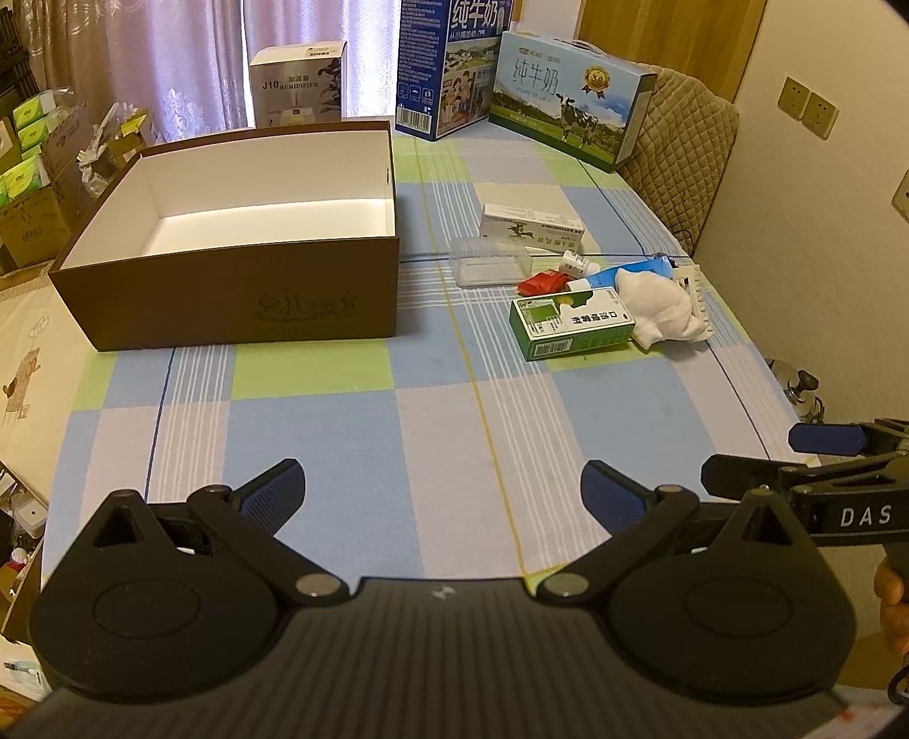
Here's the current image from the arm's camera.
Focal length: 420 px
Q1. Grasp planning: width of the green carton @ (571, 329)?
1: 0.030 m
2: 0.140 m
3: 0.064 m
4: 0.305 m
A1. 3: 0.064 m

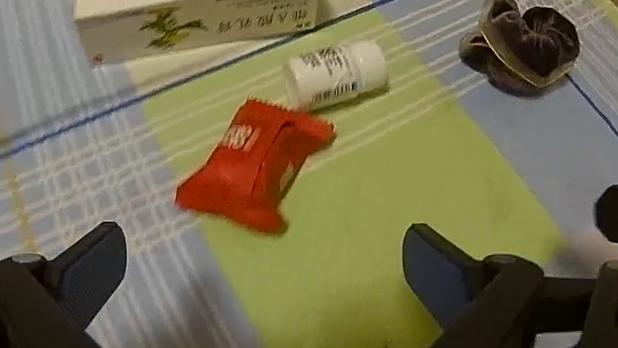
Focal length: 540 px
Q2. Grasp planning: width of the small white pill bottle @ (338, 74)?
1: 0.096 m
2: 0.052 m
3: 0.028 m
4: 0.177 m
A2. 3: 0.028 m

